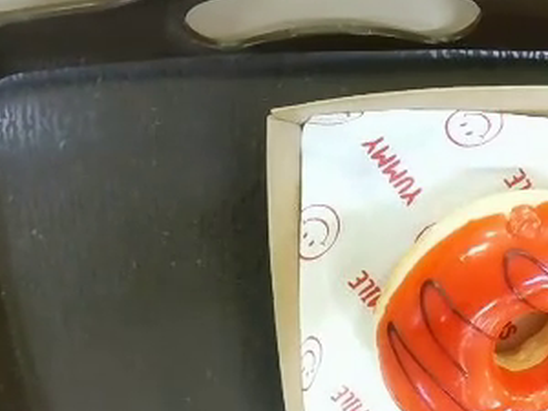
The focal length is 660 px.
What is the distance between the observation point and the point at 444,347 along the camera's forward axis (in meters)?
0.18

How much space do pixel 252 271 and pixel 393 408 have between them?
0.07 meters

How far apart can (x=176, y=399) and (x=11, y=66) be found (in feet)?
0.43

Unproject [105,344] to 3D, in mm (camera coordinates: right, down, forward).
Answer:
(-63, 50, 235)

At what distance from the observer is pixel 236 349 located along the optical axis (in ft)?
0.76

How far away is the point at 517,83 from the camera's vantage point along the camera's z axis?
0.637 feet

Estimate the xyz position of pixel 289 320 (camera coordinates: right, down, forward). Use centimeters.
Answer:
(0.4, 3.5, 20.1)

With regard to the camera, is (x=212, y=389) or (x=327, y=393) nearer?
(x=327, y=393)

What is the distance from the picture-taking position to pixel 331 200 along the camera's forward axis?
0.641 ft

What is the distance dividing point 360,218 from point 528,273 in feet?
0.17

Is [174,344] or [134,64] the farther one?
[174,344]

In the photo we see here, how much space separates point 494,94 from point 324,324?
8.8 cm

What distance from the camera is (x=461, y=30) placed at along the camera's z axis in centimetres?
18.9

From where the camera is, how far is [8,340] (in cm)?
23.5

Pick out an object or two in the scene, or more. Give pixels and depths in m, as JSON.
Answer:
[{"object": "red donut", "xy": [523, 329], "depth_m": 0.191}]

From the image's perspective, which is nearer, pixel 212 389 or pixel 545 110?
pixel 545 110

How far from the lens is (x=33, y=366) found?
0.788 ft

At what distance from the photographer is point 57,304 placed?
231mm
